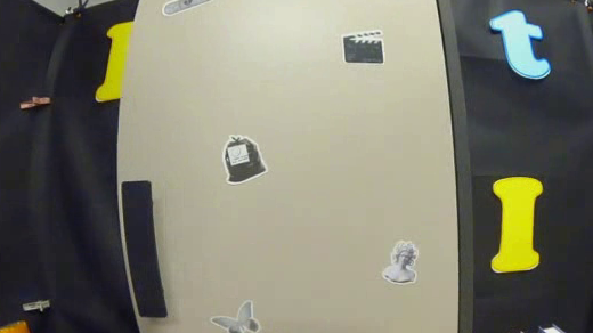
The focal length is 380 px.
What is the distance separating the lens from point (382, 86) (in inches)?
13.33

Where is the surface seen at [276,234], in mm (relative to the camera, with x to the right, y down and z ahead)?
(-19, 67, 316)

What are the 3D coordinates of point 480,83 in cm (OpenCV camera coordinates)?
(48.0, -26.1, 86.1)

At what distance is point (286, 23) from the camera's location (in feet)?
1.100

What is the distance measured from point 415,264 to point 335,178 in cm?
12.2

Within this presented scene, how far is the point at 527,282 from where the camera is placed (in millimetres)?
800

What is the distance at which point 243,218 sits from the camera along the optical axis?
1.031ft

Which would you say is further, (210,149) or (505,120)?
(505,120)

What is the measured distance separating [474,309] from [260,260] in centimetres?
79.3

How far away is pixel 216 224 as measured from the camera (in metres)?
0.311

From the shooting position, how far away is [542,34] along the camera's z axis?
854mm

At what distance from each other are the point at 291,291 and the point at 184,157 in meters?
0.164

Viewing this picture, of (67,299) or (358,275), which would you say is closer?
(358,275)

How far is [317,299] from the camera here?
0.312 metres

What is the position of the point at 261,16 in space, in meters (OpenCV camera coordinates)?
(-0.040, -0.167, 0.333)

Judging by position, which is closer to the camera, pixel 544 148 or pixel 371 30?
pixel 371 30

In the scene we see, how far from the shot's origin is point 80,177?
86.4cm

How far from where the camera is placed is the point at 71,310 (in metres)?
0.790

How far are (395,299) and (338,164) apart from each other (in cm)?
15.7

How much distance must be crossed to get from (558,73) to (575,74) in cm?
6.8
